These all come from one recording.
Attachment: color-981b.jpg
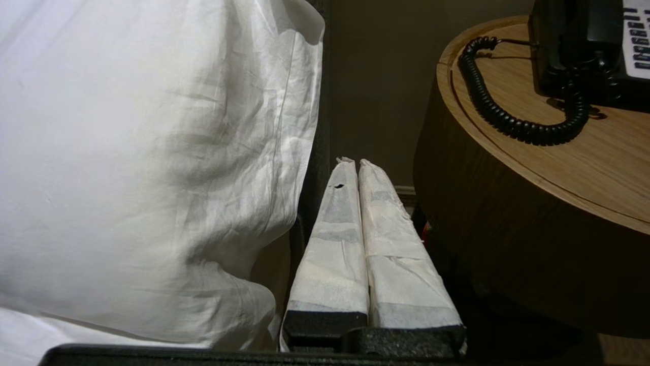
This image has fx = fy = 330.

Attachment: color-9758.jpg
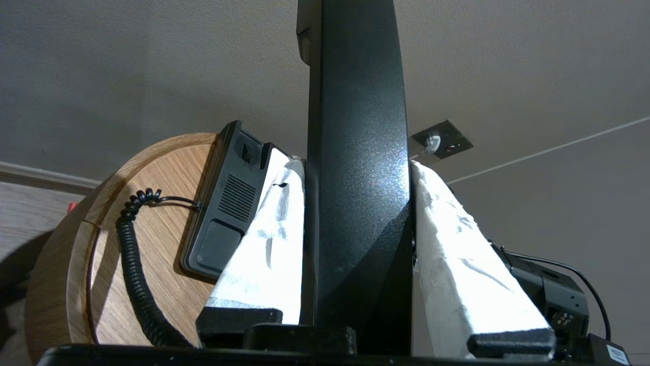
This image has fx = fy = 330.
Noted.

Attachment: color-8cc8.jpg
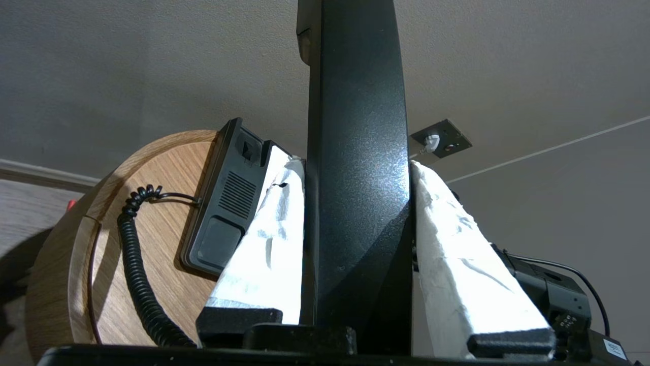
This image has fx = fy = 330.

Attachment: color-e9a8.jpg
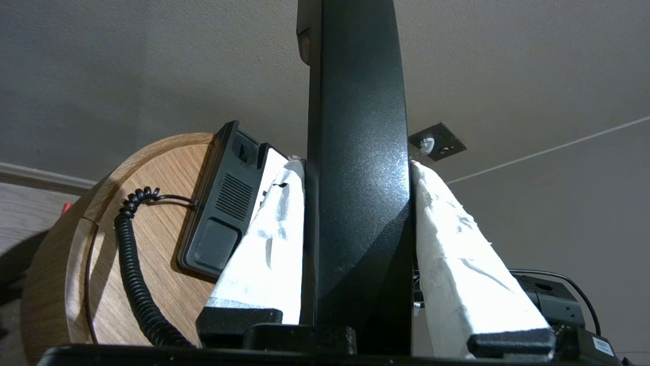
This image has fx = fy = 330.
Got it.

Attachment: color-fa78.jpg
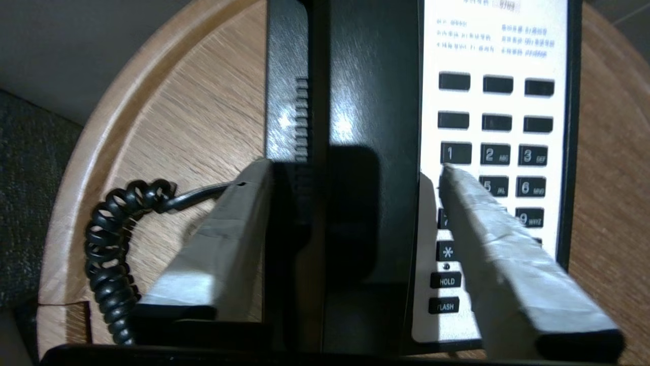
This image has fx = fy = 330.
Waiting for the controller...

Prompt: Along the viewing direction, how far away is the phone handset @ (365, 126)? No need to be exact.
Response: The phone handset @ (365, 126) sits about 4 inches away.

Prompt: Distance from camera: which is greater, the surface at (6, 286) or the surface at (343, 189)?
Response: The surface at (6, 286) is more distant.

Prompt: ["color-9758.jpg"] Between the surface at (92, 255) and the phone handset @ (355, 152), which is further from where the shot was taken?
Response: The surface at (92, 255) is further.

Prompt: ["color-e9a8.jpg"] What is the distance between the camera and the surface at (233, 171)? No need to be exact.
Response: 17 inches or so.

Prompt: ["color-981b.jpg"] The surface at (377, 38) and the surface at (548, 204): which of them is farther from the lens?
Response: The surface at (377, 38) is deeper.

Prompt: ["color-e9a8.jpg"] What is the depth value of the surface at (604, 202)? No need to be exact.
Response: 31 inches or so.

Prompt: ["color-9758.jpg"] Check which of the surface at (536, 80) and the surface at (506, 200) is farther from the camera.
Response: Looks like the surface at (506, 200).

